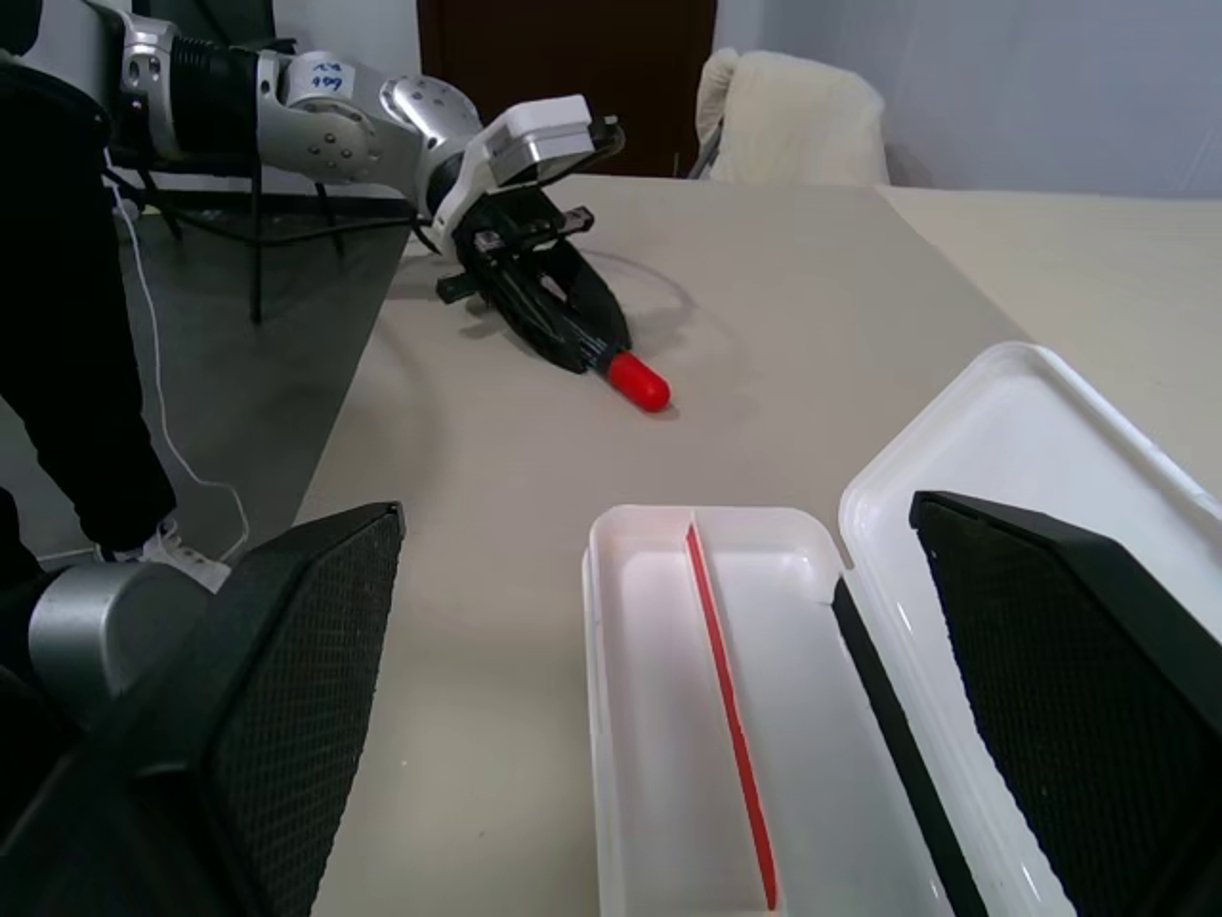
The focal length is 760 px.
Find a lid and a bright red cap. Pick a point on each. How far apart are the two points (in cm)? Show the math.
Lid: at (1020, 434), depth ≈ 22.9 cm
Bright red cap: at (631, 377), depth ≈ 37.3 cm
Offset in the image plane ≈ 11.7 cm
Depth offset = 37.3 − 22.9 = 14.4 cm
Distance = √(offset in the image plane² + depth offset²) = √(11.7² + 14.4²) = 18.6 cm
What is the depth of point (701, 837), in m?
0.205
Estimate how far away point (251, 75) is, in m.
0.383
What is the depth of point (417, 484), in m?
0.321
